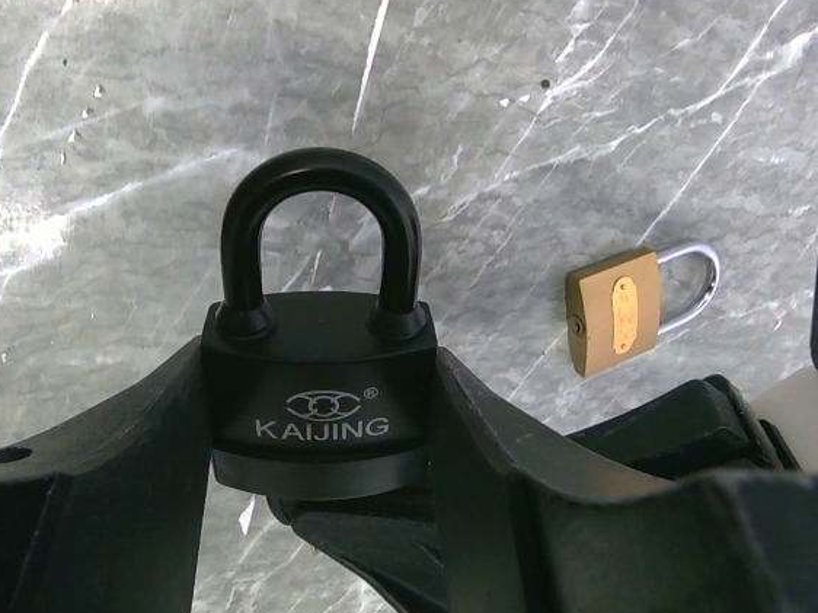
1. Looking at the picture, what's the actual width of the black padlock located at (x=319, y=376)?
roughly 5.4 centimetres
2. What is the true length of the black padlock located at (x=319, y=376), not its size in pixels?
roughly 7.9 centimetres
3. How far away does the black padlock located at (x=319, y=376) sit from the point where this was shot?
roughly 12.2 centimetres
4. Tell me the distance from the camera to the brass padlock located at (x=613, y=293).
roughly 31.1 centimetres
